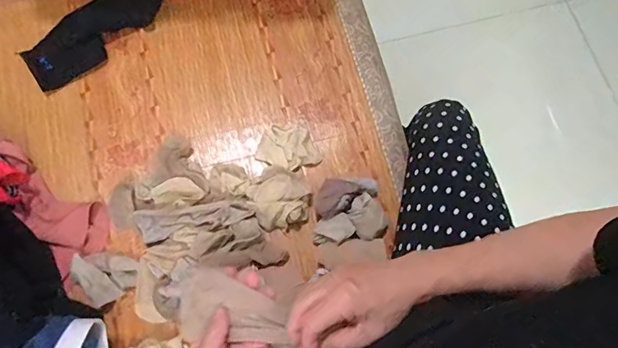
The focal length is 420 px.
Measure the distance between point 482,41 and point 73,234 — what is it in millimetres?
1150

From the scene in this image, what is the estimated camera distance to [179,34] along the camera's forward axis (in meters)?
0.685

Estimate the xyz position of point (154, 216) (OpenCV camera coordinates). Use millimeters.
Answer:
(-216, 60, 587)

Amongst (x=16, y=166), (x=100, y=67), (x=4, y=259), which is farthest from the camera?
(x=100, y=67)

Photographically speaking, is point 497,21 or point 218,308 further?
point 497,21

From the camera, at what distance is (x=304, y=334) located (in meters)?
0.414

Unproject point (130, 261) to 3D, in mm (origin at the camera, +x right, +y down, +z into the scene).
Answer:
(-251, 123, 589)

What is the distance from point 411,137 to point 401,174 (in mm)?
59

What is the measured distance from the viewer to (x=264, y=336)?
1.467ft

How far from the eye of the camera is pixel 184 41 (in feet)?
2.238

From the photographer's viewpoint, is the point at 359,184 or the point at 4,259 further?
the point at 359,184

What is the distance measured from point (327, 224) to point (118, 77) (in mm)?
400

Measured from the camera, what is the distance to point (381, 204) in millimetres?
626

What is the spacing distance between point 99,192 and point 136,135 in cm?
9.8

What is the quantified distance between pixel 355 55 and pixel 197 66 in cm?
25.6

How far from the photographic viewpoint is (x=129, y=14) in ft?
2.215

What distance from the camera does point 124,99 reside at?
0.653m

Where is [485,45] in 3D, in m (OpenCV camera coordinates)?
(0.514, -0.374, 1.220)

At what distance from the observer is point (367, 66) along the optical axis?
2.237 feet

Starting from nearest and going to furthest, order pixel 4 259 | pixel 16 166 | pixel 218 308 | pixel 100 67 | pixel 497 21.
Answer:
pixel 218 308 < pixel 4 259 < pixel 16 166 < pixel 100 67 < pixel 497 21

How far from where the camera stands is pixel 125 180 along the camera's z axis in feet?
2.024

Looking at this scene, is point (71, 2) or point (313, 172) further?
point (71, 2)

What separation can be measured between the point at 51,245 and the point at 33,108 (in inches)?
8.58
